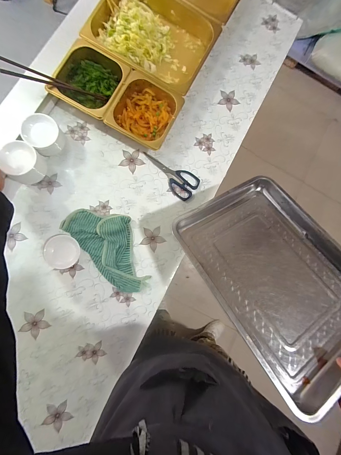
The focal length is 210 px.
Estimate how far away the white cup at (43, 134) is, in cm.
53.1
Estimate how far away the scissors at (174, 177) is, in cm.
60.6
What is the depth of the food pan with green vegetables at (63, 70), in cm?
57.3
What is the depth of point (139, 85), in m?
0.547
